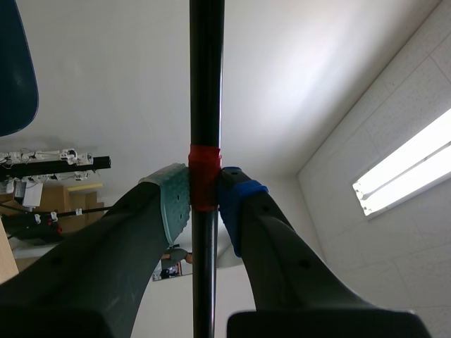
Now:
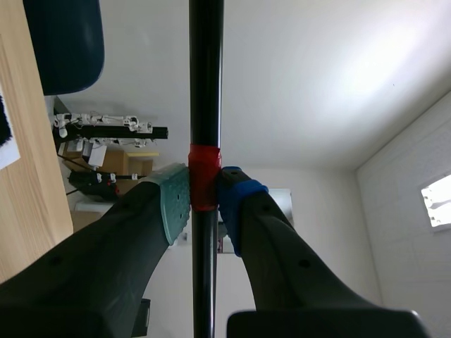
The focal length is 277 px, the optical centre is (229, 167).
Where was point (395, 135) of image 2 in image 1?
[325, 139]
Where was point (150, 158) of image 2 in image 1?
[93, 189]
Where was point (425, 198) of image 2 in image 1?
[357, 191]
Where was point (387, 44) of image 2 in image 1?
[304, 62]
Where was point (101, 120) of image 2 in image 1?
[33, 156]
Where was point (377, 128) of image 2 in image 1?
[308, 134]
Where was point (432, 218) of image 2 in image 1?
[364, 208]
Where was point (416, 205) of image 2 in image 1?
[351, 199]
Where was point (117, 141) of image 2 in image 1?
[54, 176]
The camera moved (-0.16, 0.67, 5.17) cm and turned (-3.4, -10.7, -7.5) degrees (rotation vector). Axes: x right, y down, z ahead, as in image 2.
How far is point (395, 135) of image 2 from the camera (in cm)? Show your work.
Match in image 1: (325, 139)
Lens distortion: small
Without the rotation = (325, 139) rotated by (3.4, 10.7, 7.5) degrees = (393, 137)
Shift in x = 393 - 395 = -2 px, too small to triangulate
Depth ~ 215.9 cm
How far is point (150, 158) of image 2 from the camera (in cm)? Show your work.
Match in image 1: (93, 189)
Lens distortion: small
Without the rotation = (93, 189) rotated by (3.4, 10.7, 7.5) degrees = (152, 158)
Shift in x = 152 - 150 = 2 px, too small to triangulate
Depth ~ 254.1 cm
